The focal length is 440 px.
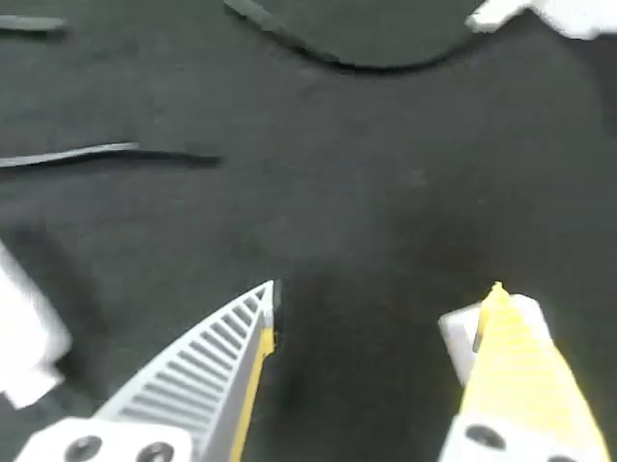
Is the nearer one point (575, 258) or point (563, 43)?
point (575, 258)

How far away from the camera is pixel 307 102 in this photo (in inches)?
7.32

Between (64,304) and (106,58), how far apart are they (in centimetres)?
9.5

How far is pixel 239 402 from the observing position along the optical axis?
9.6 centimetres

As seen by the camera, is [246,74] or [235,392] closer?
[235,392]

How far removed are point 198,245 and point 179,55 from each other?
0.079 m

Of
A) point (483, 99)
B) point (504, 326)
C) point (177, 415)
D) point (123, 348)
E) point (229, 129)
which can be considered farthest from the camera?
point (483, 99)

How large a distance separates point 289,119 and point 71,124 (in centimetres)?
8.3

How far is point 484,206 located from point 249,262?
0.107 meters

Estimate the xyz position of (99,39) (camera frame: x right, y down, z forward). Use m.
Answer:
(-0.078, -0.074, 0.172)

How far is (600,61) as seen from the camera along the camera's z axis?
0.744 feet

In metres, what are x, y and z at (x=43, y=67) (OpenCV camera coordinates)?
(-0.096, -0.060, 0.165)

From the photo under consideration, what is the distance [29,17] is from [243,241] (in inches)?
4.70

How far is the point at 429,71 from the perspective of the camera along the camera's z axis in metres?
0.202

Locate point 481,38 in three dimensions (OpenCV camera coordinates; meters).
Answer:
(0.088, -0.092, 0.213)

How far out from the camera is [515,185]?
19.9 cm

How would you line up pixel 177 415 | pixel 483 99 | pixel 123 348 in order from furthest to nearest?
pixel 483 99, pixel 123 348, pixel 177 415

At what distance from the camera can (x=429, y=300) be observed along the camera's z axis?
17.8 cm

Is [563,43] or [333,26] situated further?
[563,43]

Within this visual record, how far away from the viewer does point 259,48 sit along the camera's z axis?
18.6cm

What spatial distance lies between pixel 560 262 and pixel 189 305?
161 mm

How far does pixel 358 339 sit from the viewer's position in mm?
168

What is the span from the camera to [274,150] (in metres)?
0.178
